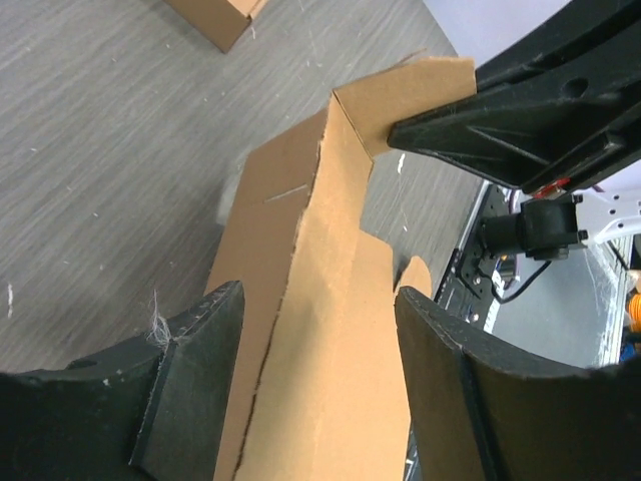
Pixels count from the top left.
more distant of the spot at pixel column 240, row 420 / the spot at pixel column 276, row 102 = spot at pixel column 276, row 102
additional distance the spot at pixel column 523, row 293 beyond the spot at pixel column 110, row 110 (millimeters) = 359
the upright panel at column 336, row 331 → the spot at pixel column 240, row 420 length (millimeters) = 58
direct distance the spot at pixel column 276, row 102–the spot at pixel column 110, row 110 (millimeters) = 170
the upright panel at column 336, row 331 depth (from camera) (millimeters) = 177
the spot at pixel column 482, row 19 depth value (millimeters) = 671
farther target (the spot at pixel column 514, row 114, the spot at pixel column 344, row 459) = spot at pixel column 344, row 459
